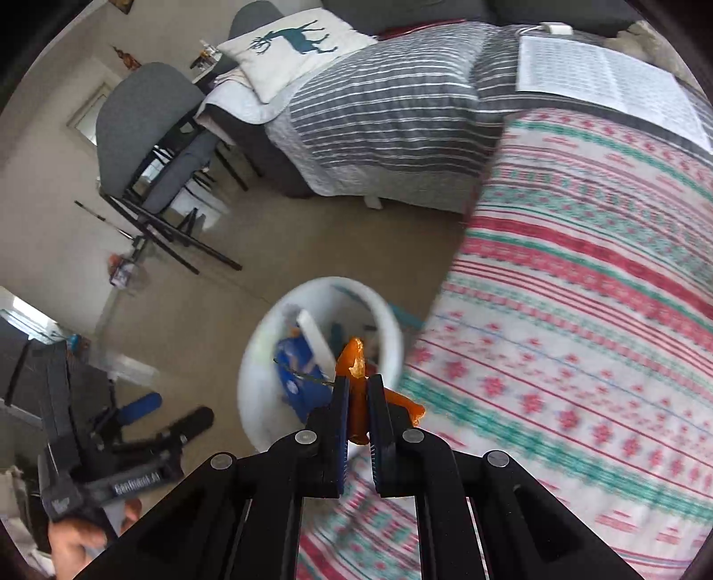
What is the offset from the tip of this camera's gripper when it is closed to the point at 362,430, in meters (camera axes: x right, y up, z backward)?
(0.000, -0.008, 0.031)

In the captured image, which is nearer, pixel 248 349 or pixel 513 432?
pixel 513 432

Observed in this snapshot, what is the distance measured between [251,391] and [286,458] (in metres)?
0.240

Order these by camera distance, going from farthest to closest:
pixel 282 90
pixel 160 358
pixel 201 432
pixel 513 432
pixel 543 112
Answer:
pixel 160 358 → pixel 282 90 → pixel 543 112 → pixel 201 432 → pixel 513 432

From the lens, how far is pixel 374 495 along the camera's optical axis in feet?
0.519

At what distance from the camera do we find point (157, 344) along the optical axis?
1.064 meters

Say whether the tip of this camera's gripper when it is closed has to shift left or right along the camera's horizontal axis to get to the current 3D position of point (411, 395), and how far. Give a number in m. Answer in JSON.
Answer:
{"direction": "right", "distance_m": 0.035}

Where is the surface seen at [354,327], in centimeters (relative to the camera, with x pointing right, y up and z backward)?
(-0.6, -1.7, -34.7)

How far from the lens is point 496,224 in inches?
7.88

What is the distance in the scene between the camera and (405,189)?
552 millimetres

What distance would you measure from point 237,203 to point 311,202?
0.601 metres

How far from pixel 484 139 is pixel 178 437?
486mm

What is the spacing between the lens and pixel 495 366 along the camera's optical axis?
159mm

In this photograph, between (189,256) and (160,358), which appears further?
(189,256)

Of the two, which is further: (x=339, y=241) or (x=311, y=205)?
(x=311, y=205)

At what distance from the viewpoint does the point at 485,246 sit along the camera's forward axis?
198 millimetres

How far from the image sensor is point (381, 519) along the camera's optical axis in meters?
0.147

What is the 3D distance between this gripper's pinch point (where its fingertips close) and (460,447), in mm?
80

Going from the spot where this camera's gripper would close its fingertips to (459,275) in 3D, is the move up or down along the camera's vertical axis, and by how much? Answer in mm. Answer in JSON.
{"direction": "up", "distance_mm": 66}

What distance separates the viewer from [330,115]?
0.444 meters

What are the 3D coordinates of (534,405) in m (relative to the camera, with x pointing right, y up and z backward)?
(0.108, -0.056, -0.136)

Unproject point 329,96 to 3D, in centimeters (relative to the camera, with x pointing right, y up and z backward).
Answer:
(-5.7, 42.6, -41.4)

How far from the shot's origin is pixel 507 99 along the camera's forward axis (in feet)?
0.781

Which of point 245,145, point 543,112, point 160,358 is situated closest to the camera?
point 543,112

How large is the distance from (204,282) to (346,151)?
846 mm

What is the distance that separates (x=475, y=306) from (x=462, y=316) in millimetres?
12

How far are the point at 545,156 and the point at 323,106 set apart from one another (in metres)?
0.437
